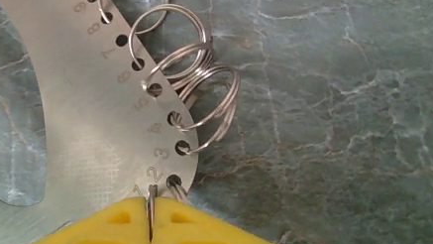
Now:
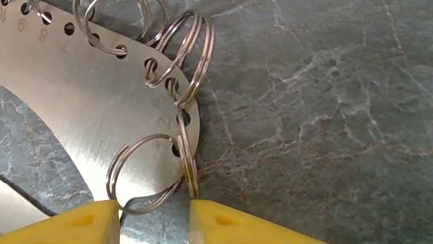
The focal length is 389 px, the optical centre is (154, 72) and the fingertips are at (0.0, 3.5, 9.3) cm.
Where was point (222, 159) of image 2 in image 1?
[266, 155]
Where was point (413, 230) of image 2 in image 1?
out of view
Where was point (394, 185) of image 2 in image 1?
out of view
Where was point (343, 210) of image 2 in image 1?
[377, 225]
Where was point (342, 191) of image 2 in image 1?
[380, 208]
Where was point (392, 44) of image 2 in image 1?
out of view
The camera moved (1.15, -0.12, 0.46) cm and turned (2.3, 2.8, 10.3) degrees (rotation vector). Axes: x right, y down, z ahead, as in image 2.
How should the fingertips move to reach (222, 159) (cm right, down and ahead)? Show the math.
In image 1: (266, 155)
Lens distortion: small
With the camera's turn undone = (266, 155) rotated by (-2.3, -2.8, -10.3) degrees = (261, 150)
Disparity in x = 261 - 222 = 39 px
Pixels from centre = 261 - 154 = 107 px
Depth = (focal length * move right - pixels from centre * move ahead) / disparity = (389 * 1.15 - 107 * 0.46) / 39 = (447.35 - 49.22) / 39 = 398.13 / 39 = 10.2 cm
Right of the camera = (x - centre x) * depth / focal length = (222 - 154) * 10.2 / 389 = 1.8 cm
Down from the camera = (y - centre y) * depth / focal length = (159 - 72) * 10.2 / 389 = 2.3 cm
Offset = (right, down, depth) - fingertips = (1.8, 2.3, 10.2) - (0.0, 3.5, 9.3) = (1.8, -1.2, 0.9) cm
If I closed now, would that point be between the fingertips? maybe
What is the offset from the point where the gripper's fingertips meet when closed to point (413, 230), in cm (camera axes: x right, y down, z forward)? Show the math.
In image 1: out of view, so can't triangulate
Depth: about 8.4 cm
Right of the camera: about 5.7 cm
Down from the camera: about 3.5 cm
Offset = (right, down, depth) - fingertips = (5.7, 3.5, 8.4) - (0.0, 3.5, 9.3) = (5.7, 0.0, -0.9) cm
If I closed now, would that point be between the fingertips? no
